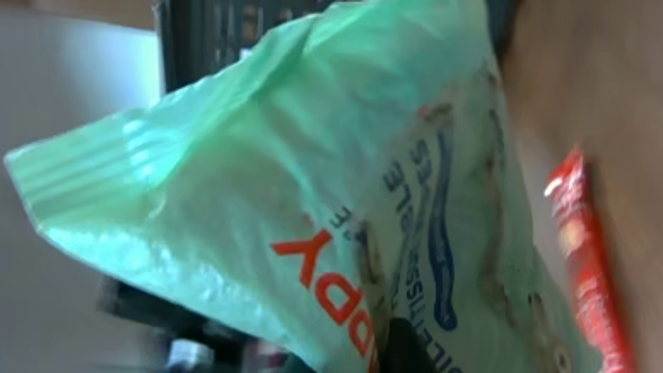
true distance the spot at (602, 300) to the spot at (404, 216) = 0.24 metres.
Euclidean distance the spot at (38, 281) to the spot at (547, 156) = 2.77 metres.
d_depth(the spot at (547, 156), the spot at (602, 300)) = 0.09 metres.
